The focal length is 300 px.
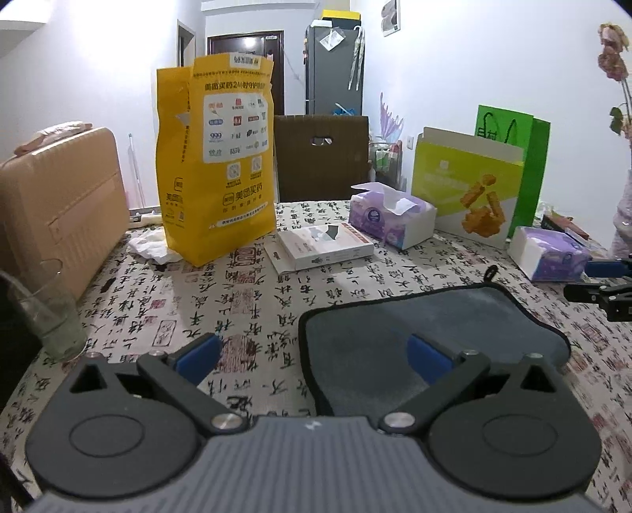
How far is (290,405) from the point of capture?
23.9 cm

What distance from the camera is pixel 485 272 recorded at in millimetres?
391

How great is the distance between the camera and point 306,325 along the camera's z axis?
0.31 meters

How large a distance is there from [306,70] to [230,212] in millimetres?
2886

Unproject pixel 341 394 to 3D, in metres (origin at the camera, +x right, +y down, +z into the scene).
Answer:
(0.022, 0.106, 0.222)

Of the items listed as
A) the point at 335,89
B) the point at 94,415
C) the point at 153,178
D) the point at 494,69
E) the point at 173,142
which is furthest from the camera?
the point at 335,89

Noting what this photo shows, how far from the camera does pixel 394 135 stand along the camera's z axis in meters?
1.98

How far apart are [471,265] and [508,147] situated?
0.758 ft

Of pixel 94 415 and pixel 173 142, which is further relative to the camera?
pixel 173 142

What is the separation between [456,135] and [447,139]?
1.9cm

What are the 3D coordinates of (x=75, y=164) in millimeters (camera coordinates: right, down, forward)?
(-357, -148, 315)

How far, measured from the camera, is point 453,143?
461 millimetres

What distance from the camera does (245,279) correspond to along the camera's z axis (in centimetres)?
39.9

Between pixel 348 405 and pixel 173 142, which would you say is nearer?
pixel 348 405

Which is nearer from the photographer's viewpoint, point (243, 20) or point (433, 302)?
point (433, 302)

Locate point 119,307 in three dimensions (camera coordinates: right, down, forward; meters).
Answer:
(-0.264, 0.060, 0.336)

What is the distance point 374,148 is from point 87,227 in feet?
6.28

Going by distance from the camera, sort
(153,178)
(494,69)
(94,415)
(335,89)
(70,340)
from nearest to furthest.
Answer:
(94,415) → (70,340) → (494,69) → (153,178) → (335,89)

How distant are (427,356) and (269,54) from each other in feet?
15.63

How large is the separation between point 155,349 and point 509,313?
1.382ft

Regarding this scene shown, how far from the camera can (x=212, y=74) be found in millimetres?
297

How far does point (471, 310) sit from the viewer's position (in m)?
0.32

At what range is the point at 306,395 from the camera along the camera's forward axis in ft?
0.81
